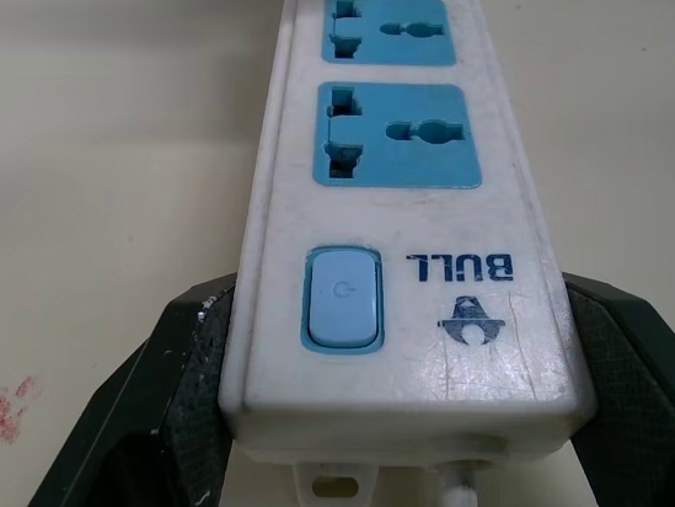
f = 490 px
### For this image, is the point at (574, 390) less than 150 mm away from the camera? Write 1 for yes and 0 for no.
1

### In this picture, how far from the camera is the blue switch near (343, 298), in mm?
Looks like 76 mm.

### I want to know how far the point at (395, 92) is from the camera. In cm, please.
That's 10.7 cm.

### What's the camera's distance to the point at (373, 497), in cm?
Roughly 9.2 cm from the viewpoint.

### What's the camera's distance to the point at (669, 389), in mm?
Depth: 59 mm.

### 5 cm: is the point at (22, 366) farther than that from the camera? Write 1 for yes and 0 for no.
1

